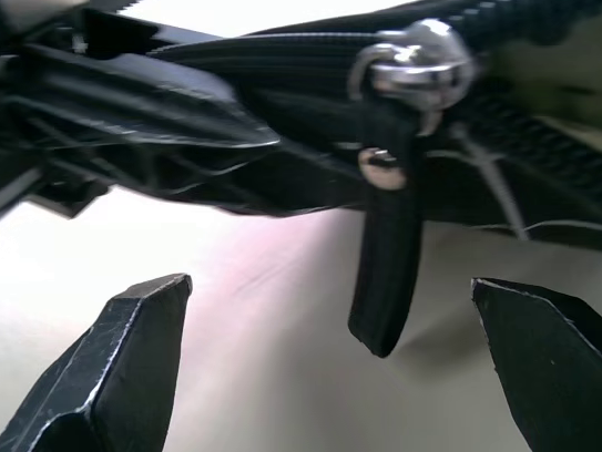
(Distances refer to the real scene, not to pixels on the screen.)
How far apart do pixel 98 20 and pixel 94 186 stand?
0.04m

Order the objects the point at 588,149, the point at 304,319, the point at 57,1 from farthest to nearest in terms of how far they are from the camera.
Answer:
1. the point at 304,319
2. the point at 57,1
3. the point at 588,149

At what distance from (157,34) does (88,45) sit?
0.053 ft

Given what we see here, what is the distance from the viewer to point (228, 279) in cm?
14.4

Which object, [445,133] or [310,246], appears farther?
[310,246]

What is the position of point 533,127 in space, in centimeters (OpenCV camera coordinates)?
(3.5, -1.5, 6.5)

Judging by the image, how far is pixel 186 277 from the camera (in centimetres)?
9.6

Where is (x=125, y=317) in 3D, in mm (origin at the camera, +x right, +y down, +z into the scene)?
(-28, 15, 69)

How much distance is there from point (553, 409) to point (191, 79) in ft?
0.28

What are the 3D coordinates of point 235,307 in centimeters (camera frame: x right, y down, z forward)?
(-2.1, 2.6, 13.7)

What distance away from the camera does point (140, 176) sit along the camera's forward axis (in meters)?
0.09

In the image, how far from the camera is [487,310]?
94 millimetres

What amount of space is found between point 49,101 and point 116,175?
1.9 cm

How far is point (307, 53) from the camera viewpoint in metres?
0.07

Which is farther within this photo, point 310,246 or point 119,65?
point 310,246

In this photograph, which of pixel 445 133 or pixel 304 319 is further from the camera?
pixel 304 319

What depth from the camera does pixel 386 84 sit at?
0.06m

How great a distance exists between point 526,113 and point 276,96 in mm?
40

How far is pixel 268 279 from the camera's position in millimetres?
140

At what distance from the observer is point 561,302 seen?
7.6 cm

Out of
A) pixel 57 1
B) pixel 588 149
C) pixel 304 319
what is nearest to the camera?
pixel 588 149

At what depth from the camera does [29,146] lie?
9.4 cm
